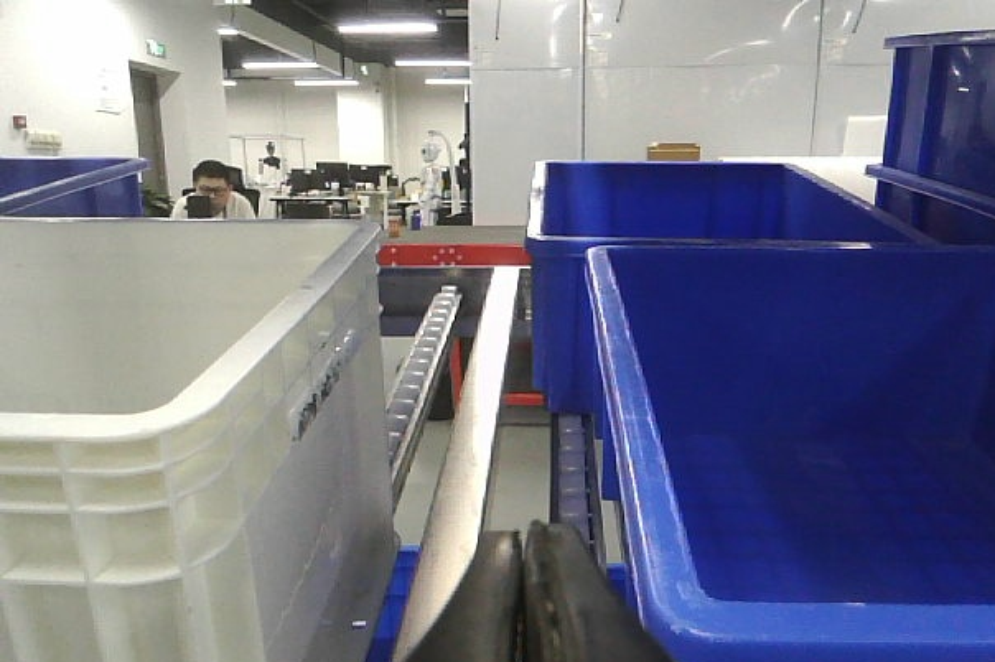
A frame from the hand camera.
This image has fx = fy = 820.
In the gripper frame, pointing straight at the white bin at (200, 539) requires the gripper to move down.
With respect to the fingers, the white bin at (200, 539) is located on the left.
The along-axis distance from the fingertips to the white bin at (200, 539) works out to 132 mm.
